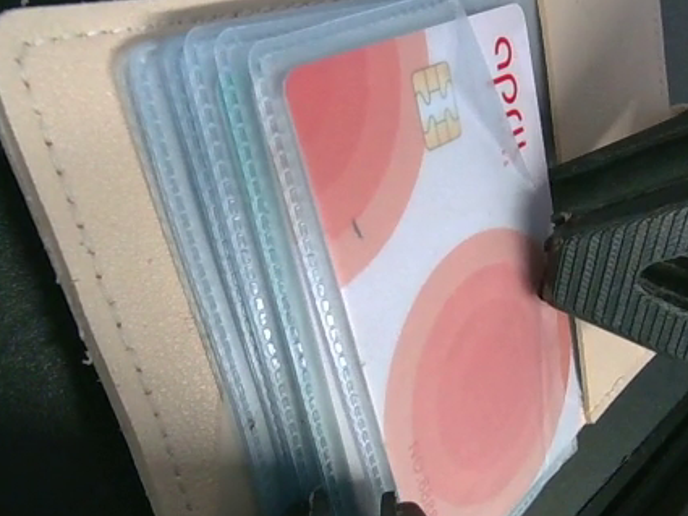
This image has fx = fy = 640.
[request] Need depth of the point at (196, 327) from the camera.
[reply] ~3.1 in.
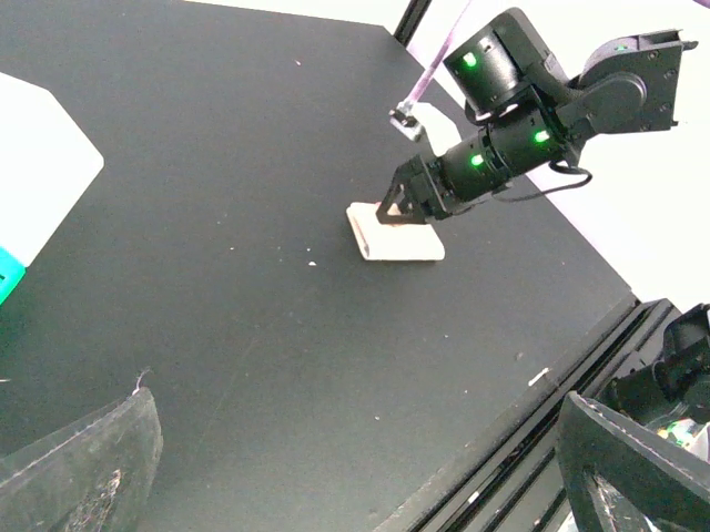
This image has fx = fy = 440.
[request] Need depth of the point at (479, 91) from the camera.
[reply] ~13.9 in.
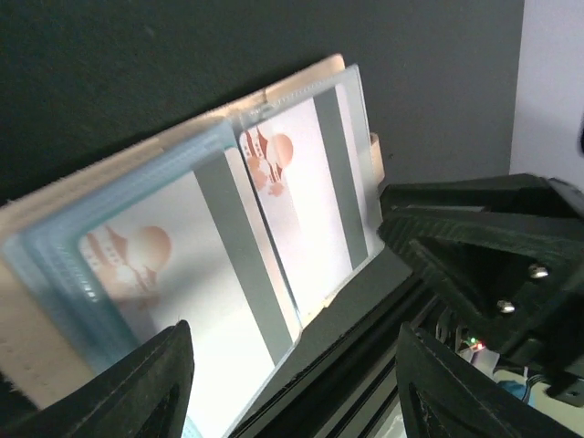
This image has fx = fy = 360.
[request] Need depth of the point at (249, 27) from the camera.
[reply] ~4.8 in.
